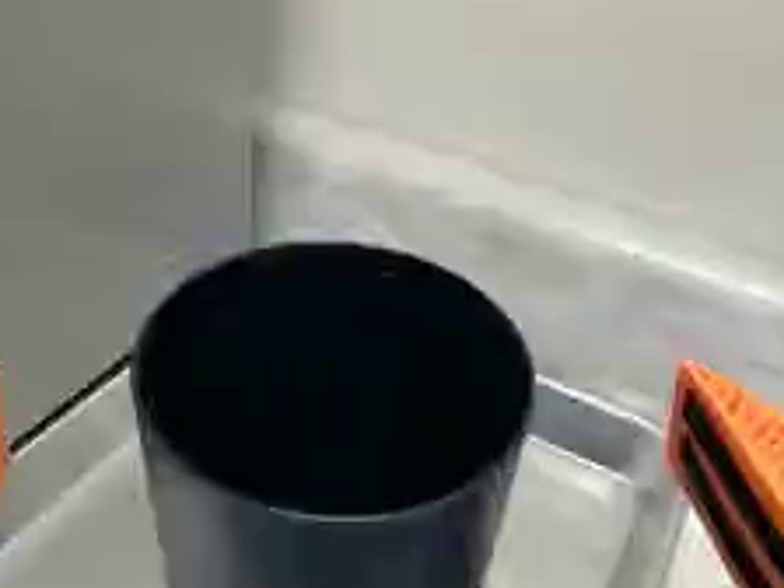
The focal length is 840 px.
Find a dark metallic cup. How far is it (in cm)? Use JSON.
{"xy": [334, 393], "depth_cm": 23.0}
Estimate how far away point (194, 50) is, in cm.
35.5
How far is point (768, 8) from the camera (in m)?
0.333
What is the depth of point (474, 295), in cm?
20.4
